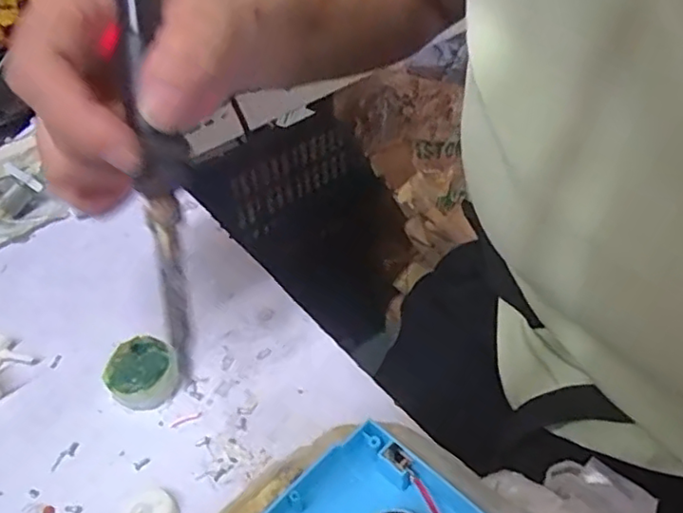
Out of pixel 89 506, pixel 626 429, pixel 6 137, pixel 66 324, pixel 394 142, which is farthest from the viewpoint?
pixel 394 142

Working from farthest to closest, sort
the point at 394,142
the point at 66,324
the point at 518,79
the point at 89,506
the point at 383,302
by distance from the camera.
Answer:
the point at 383,302
the point at 394,142
the point at 66,324
the point at 89,506
the point at 518,79

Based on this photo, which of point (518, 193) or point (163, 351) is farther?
point (163, 351)

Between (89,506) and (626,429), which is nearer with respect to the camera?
(89,506)

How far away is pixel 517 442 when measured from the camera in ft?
1.01

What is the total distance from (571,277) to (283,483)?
0.428ft

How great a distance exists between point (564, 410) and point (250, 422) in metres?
0.16

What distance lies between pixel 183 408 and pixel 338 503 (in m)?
0.10

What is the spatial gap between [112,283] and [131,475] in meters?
0.12

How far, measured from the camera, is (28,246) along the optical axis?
38.1cm

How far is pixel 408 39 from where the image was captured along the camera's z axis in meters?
0.41

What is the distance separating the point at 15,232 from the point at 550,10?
1.102 ft

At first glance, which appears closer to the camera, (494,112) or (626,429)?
(494,112)

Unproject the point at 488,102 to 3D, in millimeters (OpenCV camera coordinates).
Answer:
(58, -60, 242)

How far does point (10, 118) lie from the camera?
45.6 cm

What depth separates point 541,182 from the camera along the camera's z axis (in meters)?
0.23

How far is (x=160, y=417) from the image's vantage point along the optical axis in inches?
11.45

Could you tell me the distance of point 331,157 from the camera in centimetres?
107.9

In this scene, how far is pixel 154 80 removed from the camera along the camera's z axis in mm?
200

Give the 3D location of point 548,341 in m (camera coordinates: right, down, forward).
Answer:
(0.113, 0.047, 0.335)

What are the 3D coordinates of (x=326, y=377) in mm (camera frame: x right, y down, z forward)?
(-7, 59, 297)

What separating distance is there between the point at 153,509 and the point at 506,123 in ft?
0.69

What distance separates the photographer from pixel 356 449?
0.23 meters
